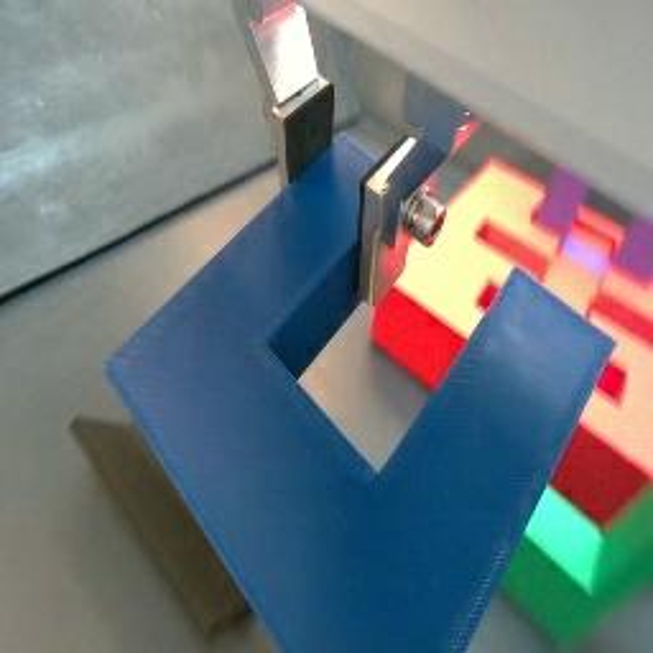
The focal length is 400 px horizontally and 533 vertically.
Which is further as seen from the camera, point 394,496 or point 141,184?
point 141,184

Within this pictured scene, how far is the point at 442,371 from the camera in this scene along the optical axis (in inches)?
11.76

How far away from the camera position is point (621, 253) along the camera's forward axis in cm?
34.0

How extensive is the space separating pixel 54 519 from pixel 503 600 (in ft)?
0.86

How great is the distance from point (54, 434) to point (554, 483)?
1.096 feet

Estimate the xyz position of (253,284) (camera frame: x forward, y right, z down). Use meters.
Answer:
(0.128, -0.021, -0.010)

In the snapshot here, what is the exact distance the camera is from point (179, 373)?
11.5cm

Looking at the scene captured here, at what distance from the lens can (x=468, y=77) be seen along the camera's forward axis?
67 mm

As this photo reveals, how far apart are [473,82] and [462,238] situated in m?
0.30

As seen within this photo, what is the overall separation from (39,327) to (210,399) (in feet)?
0.88

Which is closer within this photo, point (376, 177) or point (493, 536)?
point (493, 536)

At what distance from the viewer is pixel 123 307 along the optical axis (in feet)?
1.07

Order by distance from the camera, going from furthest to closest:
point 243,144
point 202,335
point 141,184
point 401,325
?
point 243,144 > point 141,184 > point 401,325 > point 202,335

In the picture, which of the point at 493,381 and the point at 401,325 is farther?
the point at 401,325

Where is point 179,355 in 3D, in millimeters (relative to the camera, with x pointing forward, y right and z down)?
(118, -41, 7)

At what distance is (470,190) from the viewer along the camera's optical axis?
1.307ft

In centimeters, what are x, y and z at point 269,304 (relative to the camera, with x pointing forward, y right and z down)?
(12.5, -1.6, -0.5)

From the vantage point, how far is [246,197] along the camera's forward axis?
442 millimetres

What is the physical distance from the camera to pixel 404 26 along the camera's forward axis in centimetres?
7.2

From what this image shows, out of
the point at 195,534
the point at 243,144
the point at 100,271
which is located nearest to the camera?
the point at 195,534

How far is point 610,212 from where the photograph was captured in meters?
0.45

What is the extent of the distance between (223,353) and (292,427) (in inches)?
1.08

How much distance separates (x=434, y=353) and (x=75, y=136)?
34.2 cm
